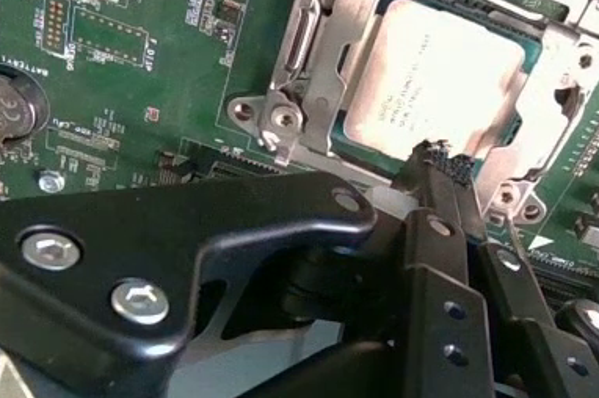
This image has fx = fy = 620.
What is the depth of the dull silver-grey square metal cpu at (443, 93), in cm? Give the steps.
Actual span ~ 4.1 cm
Edge pixels: (366, 62), (504, 118)
Span in the image = sqrt((504 - 366)**2 + (118 - 62)**2) = 149 px
Depth = focal length * actual span / span in the image = 620 * 4.1 / 149 = 17.1 cm
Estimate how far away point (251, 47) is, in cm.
17.1
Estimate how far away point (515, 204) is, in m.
0.19
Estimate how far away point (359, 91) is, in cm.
16.9
